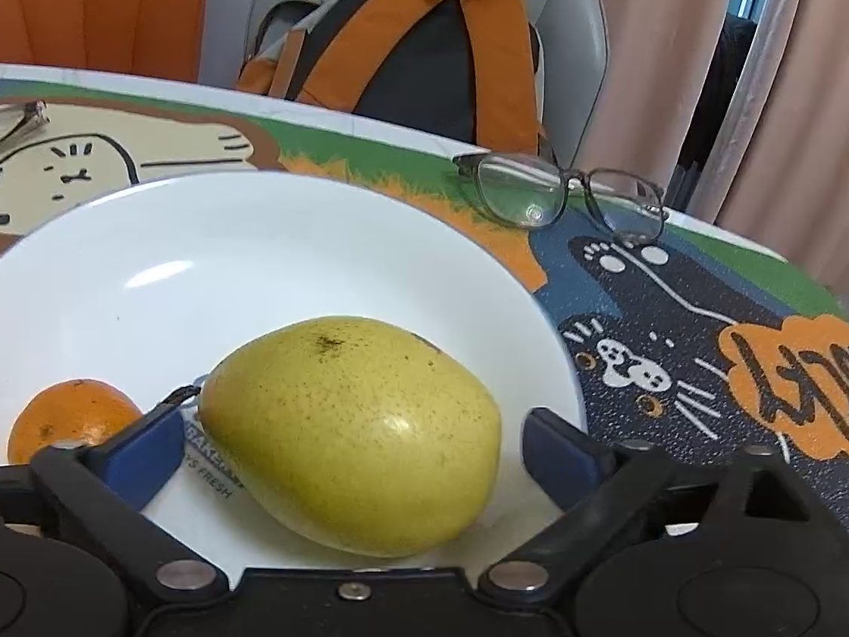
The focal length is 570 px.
Suppose a light puff of air blows the yellow-green pear slightly toward the camera's left. Do the yellow-green pear and the small mandarin at (73,413) end up closer together or further apart? Return JSON.
=> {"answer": "closer together"}
Suppose the small mandarin at (73,413) slid a tiny bit right within the picture. Would its on-screen distance from the yellow-green pear grow? Return JSON.
=> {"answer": "no"}
